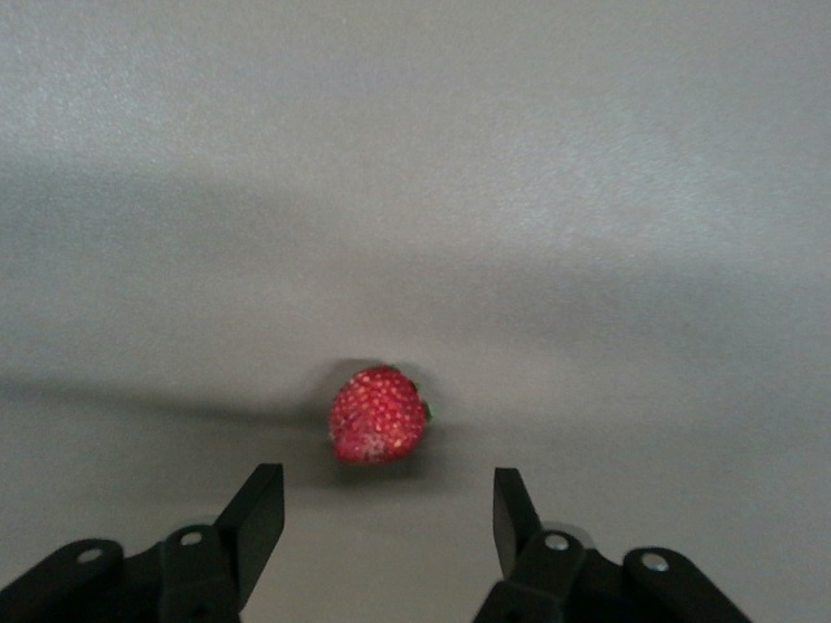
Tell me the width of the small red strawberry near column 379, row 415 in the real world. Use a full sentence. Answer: The small red strawberry near column 379, row 415 measures 0.032 m across.
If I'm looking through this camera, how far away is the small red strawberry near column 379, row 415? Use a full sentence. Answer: From the look of it, the small red strawberry near column 379, row 415 is 0.159 m from the camera.
